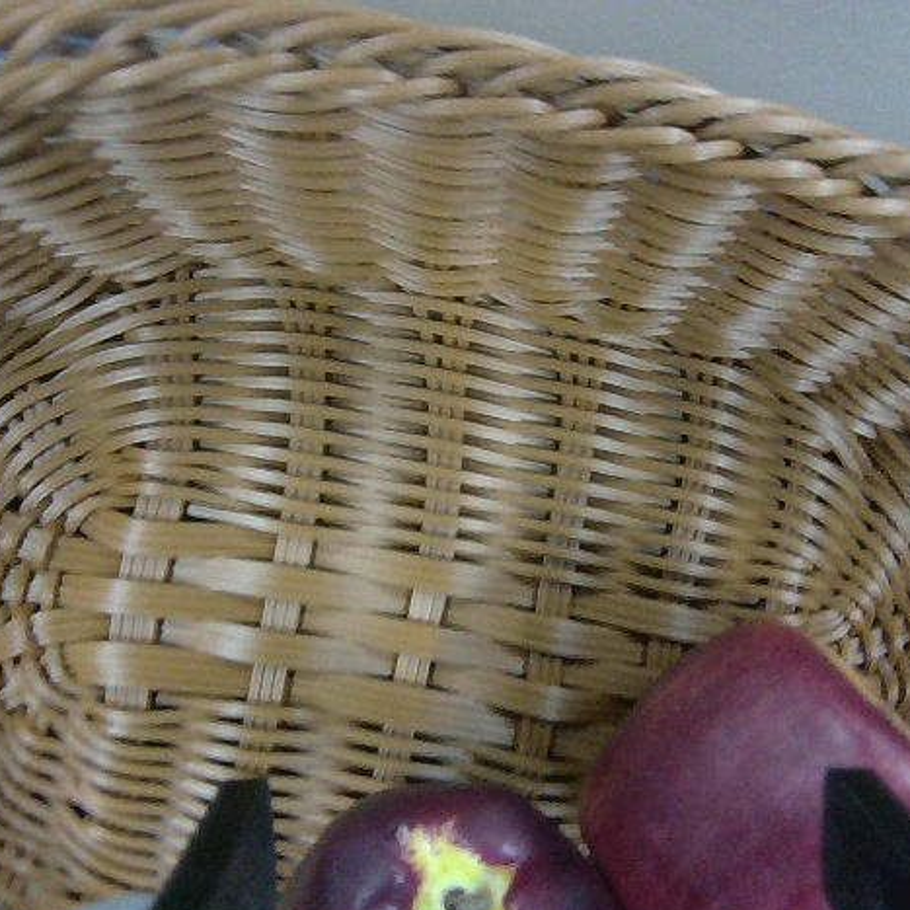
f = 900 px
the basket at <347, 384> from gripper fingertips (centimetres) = 10.6
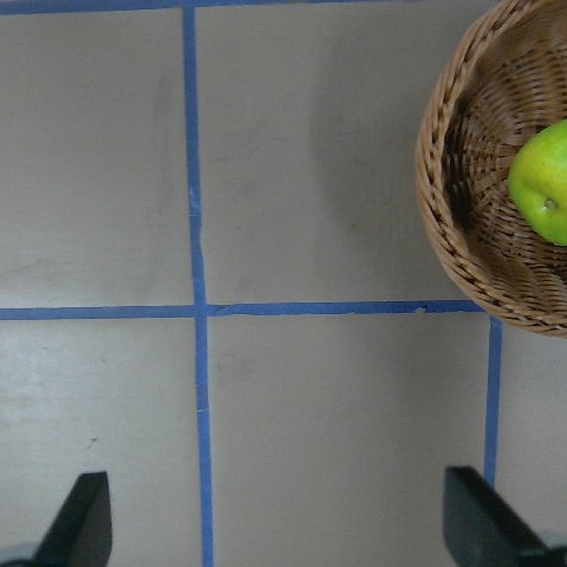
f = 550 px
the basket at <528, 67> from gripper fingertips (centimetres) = 37.8
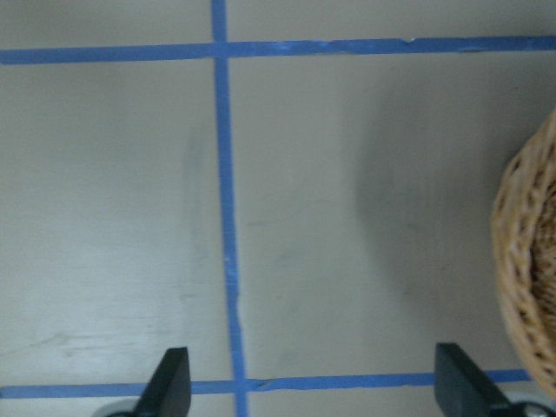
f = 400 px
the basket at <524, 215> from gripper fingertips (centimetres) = 13.8
